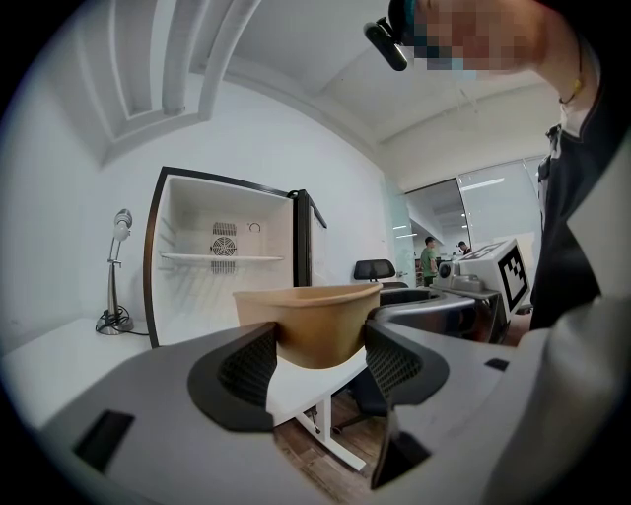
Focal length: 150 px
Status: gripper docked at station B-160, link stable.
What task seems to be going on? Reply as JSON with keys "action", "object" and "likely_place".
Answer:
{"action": "moving a held object", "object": "tan bowl", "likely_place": "open mini fridge"}
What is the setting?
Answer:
It is an indoor room with white walls, white tables and a wood-look floor.
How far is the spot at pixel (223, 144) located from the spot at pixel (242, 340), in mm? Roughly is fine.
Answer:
986mm
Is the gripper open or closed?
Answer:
Partly open, around an object
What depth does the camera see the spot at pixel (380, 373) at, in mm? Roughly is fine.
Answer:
85mm
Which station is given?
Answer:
B-160
